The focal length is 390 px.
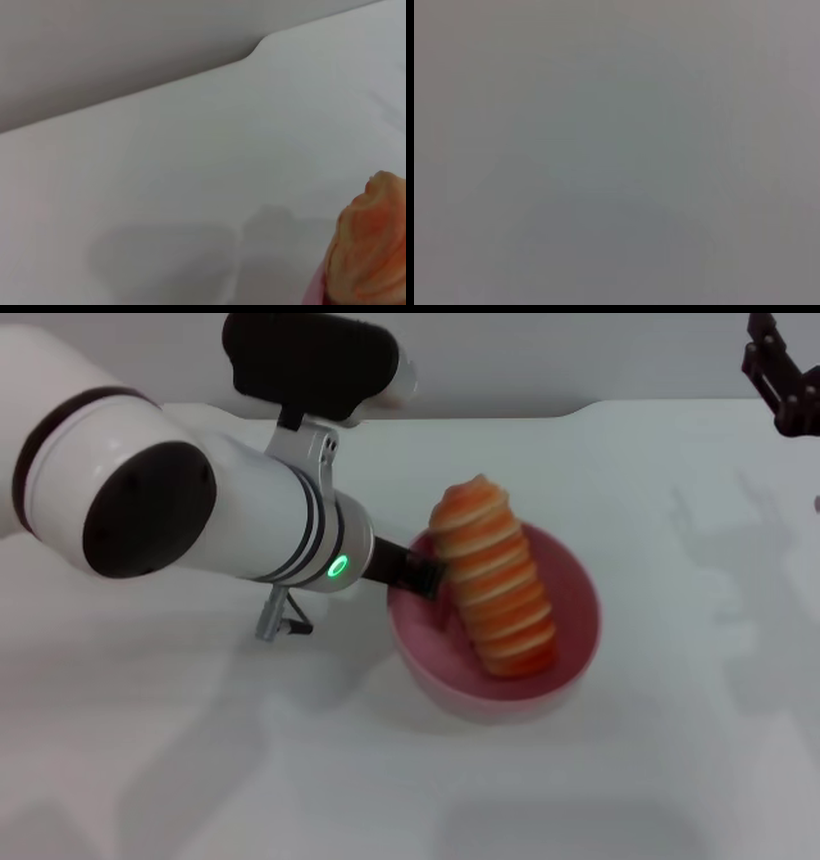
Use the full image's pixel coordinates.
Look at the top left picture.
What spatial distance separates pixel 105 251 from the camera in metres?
0.273

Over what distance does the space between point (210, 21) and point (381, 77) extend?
189 millimetres

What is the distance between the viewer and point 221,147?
0.338 meters

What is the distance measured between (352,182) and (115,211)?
195 mm

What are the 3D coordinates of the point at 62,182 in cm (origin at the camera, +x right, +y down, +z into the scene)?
(-10.7, 2.2, 30.5)

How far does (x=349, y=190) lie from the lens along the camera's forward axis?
0.320m

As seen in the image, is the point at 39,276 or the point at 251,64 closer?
the point at 39,276

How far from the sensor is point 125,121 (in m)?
0.348

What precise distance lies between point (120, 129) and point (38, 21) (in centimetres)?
10.5

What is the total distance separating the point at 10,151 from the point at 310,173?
0.818ft

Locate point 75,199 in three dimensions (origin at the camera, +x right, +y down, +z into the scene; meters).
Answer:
(-0.094, 0.035, 0.296)

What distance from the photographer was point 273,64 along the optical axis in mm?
411

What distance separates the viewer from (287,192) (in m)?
0.315

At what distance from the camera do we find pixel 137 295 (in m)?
0.256

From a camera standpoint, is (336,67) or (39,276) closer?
(39,276)

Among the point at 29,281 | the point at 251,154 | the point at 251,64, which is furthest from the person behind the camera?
the point at 251,64

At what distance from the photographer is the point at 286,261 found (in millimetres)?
279
